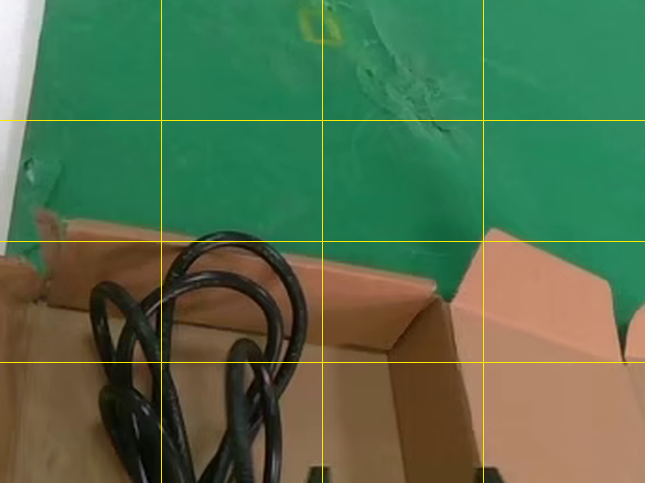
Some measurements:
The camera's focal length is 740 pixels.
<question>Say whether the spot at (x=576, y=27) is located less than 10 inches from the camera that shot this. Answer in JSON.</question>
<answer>{"result": false}</answer>
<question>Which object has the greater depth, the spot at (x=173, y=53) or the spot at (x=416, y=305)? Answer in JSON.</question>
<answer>{"result": "spot at (x=173, y=53)"}</answer>
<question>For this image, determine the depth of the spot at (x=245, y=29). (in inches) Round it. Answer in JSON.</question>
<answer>{"result_in": 19}</answer>
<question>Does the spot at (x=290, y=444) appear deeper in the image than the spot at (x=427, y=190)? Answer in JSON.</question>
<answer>{"result": false}</answer>
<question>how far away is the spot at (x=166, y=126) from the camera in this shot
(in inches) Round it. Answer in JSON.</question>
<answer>{"result_in": 16}</answer>
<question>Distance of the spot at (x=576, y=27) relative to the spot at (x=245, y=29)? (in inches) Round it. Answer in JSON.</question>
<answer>{"result_in": 14}</answer>
